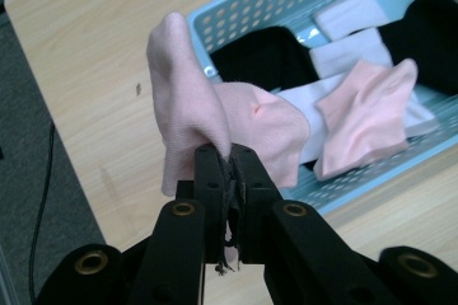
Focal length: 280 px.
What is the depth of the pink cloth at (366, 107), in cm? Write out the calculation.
True span ≈ 10.4 cm
Edge pixels: (364, 165), (368, 63)
Span in the image = √((368 - 364)² + (165 - 63)²) = 102 px
Depth = focal length · true span / span in the image = 280 · 10.4 / 102 = 28.5 cm
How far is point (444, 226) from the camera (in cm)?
28.8
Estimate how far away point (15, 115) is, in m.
1.038
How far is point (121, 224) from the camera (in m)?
0.315
